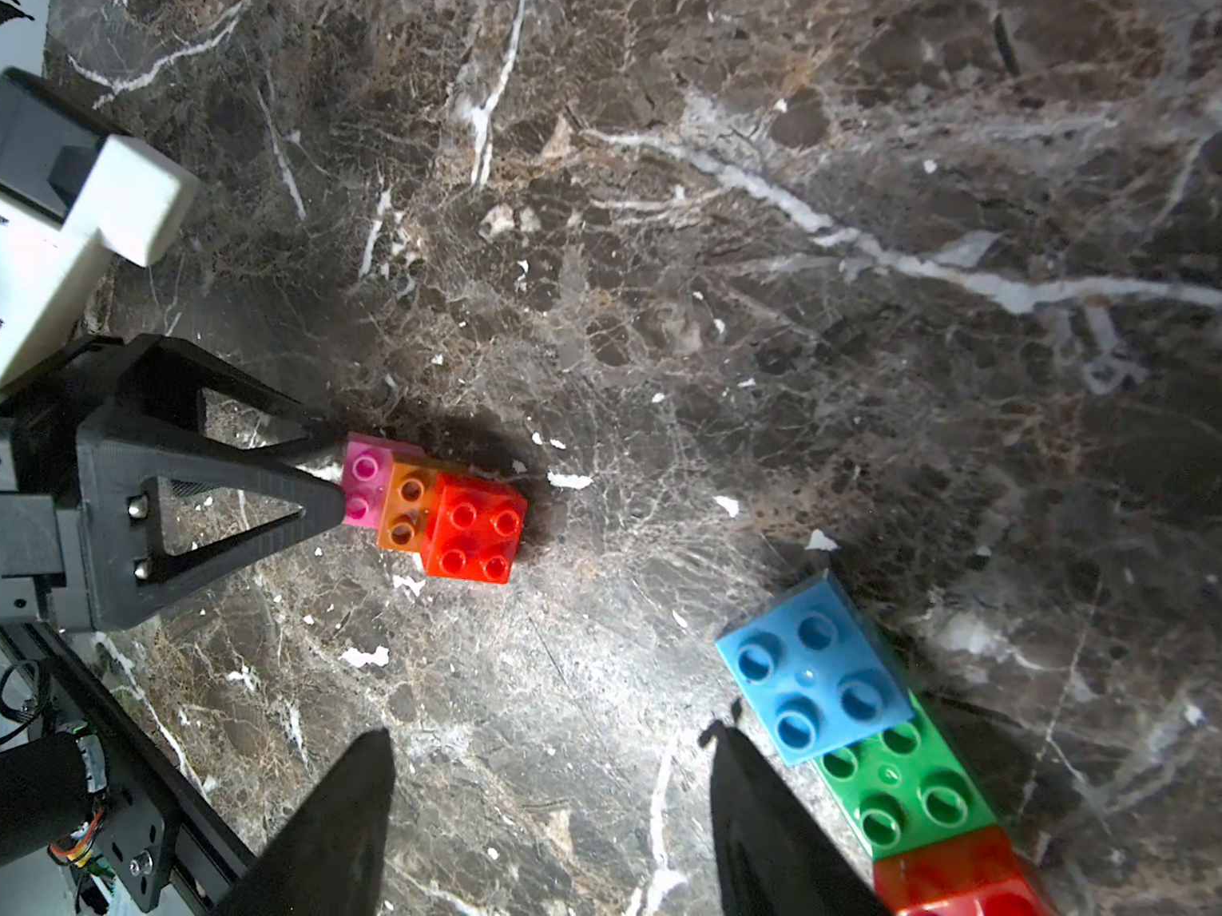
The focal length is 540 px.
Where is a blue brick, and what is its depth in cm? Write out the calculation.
Location: (809, 661)
Opposite edges: (756, 712), (879, 637)
Size in the image = sqrt((879 - 756)**2 + (712 - 637)**2) = 144 px
Real size ~ 3.4 cm
Distance = focal length * real size / size in the image = 540 * 3.4 / 144 = 12.8 cm
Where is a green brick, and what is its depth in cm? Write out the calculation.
Location: (905, 791)
Opposite edges: (854, 826), (956, 758)
Size in the image = sqrt((956 - 854)**2 + (826 - 758)**2) = 123 px
Real size ~ 2.9 cm
Distance = focal length * real size / size in the image = 540 * 2.9 / 123 = 12.7 cm
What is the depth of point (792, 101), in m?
0.17
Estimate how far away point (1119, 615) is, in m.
0.13
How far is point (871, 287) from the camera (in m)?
0.16
